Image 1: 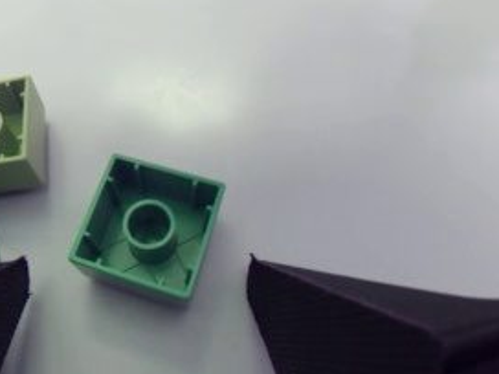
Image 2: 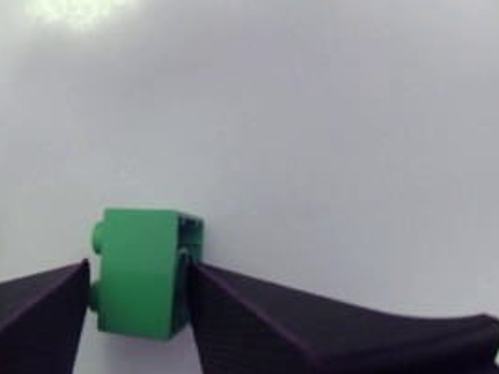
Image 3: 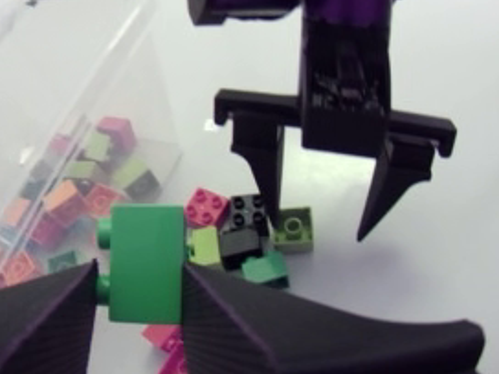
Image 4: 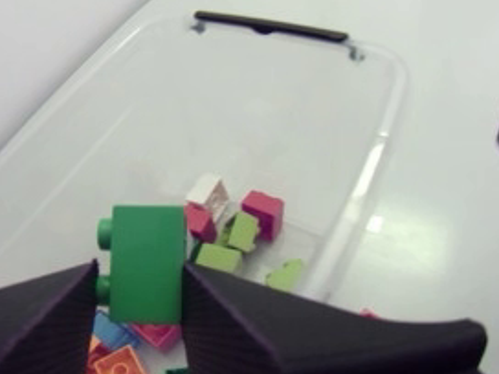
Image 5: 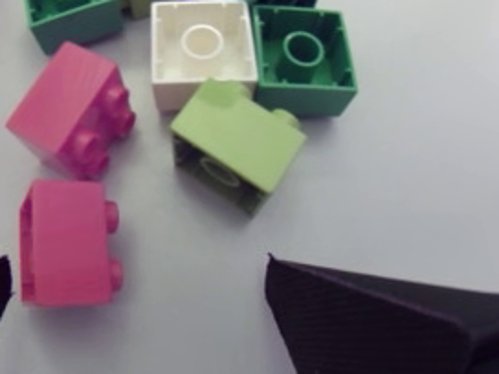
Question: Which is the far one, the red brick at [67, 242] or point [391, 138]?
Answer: Point [391, 138] is more distant.

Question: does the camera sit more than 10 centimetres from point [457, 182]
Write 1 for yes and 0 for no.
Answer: 1

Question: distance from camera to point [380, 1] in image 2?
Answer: I'd say 15.7 centimetres.

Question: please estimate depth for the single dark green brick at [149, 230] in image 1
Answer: Its depth is about 11.3 centimetres.

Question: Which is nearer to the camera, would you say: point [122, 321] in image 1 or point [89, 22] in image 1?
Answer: Point [122, 321] in image 1 is nearer.

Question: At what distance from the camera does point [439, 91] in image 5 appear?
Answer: Looks like 15.8 centimetres.

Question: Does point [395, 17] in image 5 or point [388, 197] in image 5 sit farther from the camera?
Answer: I think point [395, 17] in image 5.

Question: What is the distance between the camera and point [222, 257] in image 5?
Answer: Close to 12.9 centimetres.

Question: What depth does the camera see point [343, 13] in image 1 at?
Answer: It's 17.7 centimetres away.

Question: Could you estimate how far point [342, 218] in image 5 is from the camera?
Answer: 13.8 centimetres from the camera.

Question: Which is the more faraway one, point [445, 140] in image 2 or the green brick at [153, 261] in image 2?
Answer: Point [445, 140] in image 2 sits farther back.

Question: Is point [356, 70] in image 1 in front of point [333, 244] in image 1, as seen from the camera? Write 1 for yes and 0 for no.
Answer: 0

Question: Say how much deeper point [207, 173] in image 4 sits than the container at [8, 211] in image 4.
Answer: Close to 16.1 centimetres.

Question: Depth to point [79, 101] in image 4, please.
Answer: It's roughly 24.4 centimetres from the lens.

